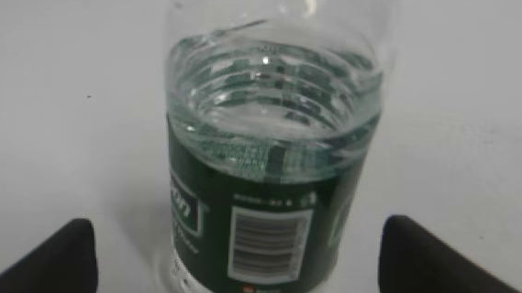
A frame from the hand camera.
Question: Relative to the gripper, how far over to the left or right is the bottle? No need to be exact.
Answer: 4 cm to the right

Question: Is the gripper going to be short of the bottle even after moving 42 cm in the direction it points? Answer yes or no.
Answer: no

